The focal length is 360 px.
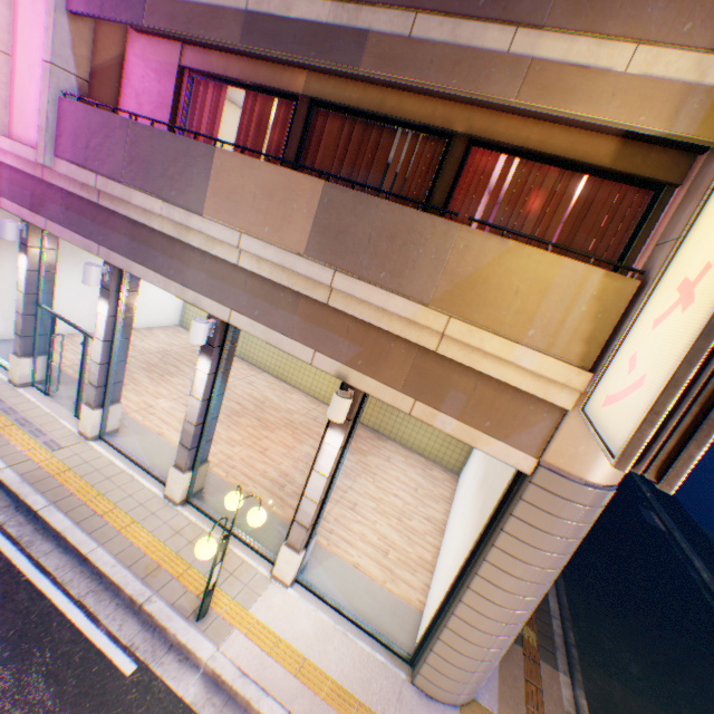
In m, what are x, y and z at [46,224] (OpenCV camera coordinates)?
(-6.78, -2.88, 7.79)

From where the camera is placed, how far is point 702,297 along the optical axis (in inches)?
96.6

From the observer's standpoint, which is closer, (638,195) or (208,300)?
(638,195)

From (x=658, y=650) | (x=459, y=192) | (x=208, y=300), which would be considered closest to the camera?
(x=459, y=192)

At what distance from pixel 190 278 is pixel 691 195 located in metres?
7.05

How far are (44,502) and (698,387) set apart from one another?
947cm

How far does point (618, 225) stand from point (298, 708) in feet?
27.3

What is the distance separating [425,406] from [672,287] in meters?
3.00

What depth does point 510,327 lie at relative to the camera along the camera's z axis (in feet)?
14.3

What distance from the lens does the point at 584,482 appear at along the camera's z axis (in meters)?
4.51

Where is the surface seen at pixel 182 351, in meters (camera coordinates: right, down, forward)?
(-7.01, -0.20, 14.34)

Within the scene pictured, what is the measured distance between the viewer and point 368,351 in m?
5.35

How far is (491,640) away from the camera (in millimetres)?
5348

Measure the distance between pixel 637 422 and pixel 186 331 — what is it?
1705cm

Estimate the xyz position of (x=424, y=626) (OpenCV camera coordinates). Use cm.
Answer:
(122, 487, 645)

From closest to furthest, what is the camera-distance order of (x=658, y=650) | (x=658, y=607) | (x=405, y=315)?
(x=405, y=315) < (x=658, y=650) < (x=658, y=607)

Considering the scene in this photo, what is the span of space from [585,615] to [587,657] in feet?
4.28

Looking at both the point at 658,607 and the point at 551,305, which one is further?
the point at 658,607

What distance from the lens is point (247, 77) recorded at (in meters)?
6.68

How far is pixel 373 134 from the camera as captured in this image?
248 inches

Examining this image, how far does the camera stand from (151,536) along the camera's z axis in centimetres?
674

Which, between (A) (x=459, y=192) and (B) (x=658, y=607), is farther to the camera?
(B) (x=658, y=607)

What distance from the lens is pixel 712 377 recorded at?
2291 millimetres
